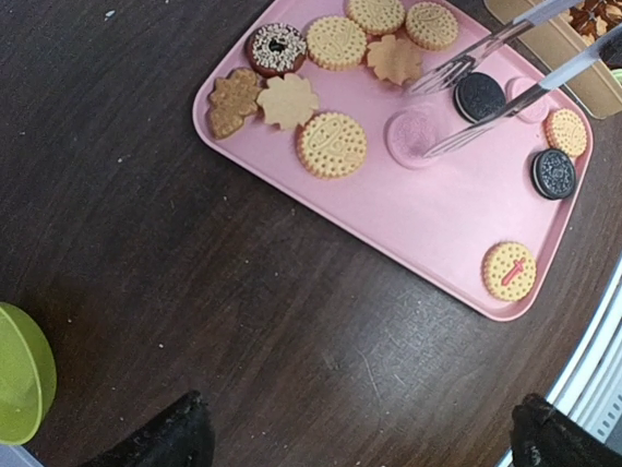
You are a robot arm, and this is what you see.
### To nudge the black disc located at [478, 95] with the gripper, which way should the gripper head, right or left, from the camera's view? Answer in JSON.
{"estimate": "right"}

### Could a small rightward step, from the camera's view, help line the gripper up with the black disc? Answer in JSON.
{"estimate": "yes"}

